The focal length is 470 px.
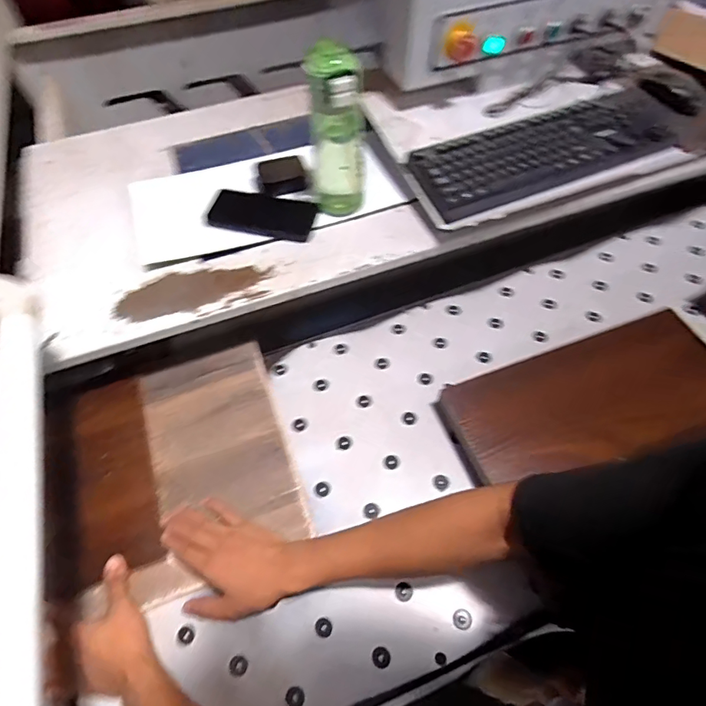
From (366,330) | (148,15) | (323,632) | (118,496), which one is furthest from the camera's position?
(148,15)

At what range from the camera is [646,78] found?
74.5 cm

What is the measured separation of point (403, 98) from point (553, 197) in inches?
12.08

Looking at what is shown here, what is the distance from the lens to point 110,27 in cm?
102.8

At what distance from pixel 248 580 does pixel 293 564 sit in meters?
0.06

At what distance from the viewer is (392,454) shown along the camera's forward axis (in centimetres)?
65.0

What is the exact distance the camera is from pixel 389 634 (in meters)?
0.54

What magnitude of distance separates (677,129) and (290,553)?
81.7 centimetres

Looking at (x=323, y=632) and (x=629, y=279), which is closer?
(x=323, y=632)

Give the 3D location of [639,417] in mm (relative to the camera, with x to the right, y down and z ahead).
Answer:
(370, 83, 602)

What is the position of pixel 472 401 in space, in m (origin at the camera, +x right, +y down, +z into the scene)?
(0.163, 0.065, 0.633)

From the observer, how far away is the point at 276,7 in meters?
1.02

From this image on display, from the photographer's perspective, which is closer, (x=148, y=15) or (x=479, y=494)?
(x=479, y=494)

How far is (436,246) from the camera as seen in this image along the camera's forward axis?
0.69 meters

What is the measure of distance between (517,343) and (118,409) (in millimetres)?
611

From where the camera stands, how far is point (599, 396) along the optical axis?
2.029ft

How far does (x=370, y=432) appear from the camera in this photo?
66.8 cm

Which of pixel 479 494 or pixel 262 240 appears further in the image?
pixel 262 240

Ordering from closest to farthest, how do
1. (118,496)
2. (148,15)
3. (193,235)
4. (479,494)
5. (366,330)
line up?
(479,494)
(118,496)
(193,235)
(366,330)
(148,15)

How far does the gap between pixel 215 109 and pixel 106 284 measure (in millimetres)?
437

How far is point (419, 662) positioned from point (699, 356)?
0.52 meters

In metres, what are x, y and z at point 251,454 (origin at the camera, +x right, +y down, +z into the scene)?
(-0.143, 0.143, 0.658)

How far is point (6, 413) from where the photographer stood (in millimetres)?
395
